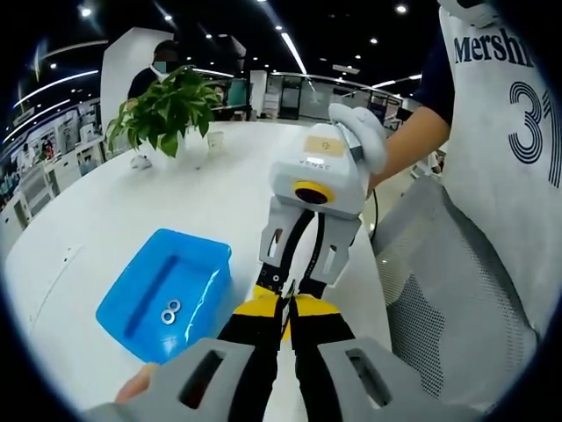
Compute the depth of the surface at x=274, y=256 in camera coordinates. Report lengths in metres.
0.164 m.
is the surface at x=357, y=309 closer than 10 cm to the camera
No.
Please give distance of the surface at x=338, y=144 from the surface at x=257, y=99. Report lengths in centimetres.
659.4 cm.
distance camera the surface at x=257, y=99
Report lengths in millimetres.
5442 mm.
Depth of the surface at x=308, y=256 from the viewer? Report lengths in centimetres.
28.8 cm.
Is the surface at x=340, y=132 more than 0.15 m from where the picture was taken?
No.
